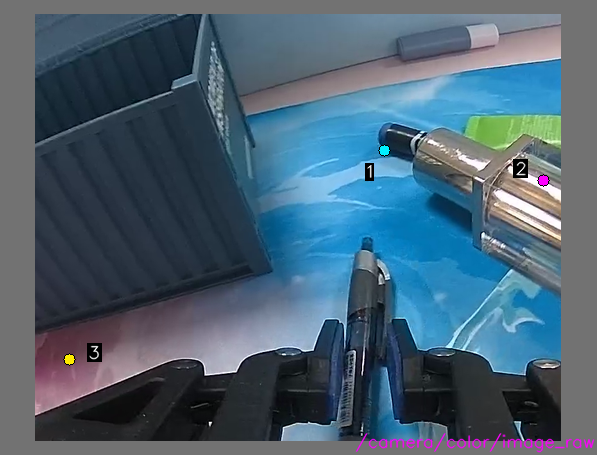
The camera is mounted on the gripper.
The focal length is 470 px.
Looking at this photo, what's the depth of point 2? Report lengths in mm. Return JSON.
{"result_mm": 160}

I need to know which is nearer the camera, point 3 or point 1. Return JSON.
{"result": "point 3"}

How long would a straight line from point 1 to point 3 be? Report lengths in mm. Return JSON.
{"result_mm": 192}

